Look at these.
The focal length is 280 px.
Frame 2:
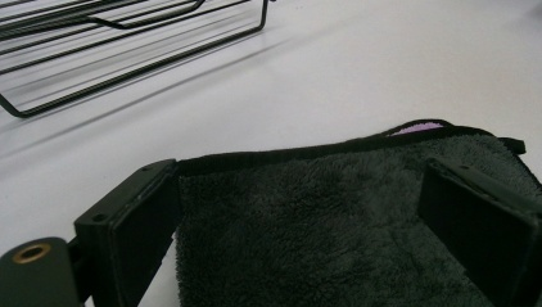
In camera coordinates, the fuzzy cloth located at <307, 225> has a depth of 5.3 in.
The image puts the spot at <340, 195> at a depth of 5.7 in.
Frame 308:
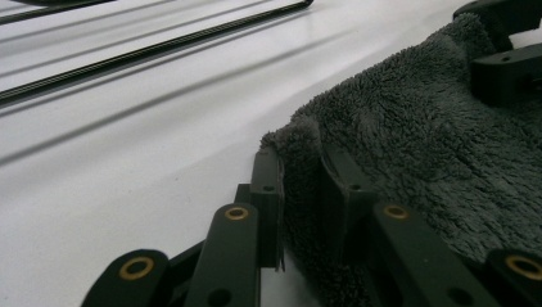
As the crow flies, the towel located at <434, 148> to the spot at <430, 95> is 1.1 in.
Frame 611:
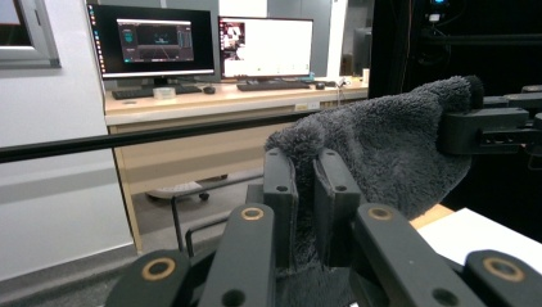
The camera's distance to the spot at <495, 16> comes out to 45.9 in.
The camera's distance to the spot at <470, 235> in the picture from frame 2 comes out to 2.9 in.
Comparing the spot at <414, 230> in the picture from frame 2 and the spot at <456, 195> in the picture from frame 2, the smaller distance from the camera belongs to the spot at <456, 195> in the picture from frame 2.
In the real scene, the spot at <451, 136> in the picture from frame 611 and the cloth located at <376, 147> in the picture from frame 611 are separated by 1.6 in, point to point.
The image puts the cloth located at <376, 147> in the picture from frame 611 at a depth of 6.2 in.
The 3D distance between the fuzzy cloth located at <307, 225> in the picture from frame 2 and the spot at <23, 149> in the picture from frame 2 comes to 6.8 in.
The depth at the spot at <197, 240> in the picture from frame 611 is 59.7 in.
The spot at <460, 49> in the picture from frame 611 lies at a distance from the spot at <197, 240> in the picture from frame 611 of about 63.8 in.
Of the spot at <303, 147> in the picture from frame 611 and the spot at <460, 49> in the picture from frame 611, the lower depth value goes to the spot at <303, 147> in the picture from frame 611.
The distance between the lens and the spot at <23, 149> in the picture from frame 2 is 6.5 in.
